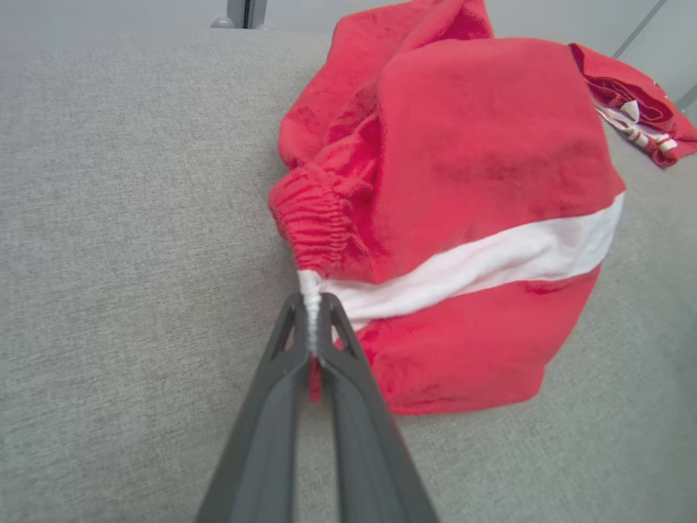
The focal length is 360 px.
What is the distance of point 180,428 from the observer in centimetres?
12.4

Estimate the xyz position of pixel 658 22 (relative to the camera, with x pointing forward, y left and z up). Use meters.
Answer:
(1.015, -0.859, 0.661)

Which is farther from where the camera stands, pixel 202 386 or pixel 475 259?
pixel 475 259

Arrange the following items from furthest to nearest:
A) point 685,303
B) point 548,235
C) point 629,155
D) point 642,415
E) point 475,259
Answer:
1. point 629,155
2. point 685,303
3. point 642,415
4. point 548,235
5. point 475,259

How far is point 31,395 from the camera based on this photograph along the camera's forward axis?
113mm

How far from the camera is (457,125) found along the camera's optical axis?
0.15 metres

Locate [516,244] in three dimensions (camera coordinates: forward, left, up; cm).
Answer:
(17.0, -7.7, 0.8)

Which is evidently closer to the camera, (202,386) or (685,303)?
(202,386)

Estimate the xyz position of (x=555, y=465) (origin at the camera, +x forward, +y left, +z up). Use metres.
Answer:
(0.171, -0.100, -0.098)

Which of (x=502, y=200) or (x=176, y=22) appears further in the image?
(x=176, y=22)

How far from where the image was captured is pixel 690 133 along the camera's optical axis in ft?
1.54

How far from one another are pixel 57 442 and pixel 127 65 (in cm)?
24.3

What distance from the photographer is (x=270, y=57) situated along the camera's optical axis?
11.61 inches

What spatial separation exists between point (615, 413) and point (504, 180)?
14.8 centimetres

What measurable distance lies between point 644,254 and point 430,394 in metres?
0.25

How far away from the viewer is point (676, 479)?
0.19 metres

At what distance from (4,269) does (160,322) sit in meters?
0.07

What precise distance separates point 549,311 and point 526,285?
0.059 feet

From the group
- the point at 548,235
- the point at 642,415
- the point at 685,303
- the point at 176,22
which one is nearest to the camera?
the point at 548,235

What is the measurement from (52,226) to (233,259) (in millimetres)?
82

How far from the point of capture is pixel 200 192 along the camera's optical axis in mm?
183

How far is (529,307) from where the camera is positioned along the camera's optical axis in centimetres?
17.4

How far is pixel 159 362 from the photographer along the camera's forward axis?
5.22 inches
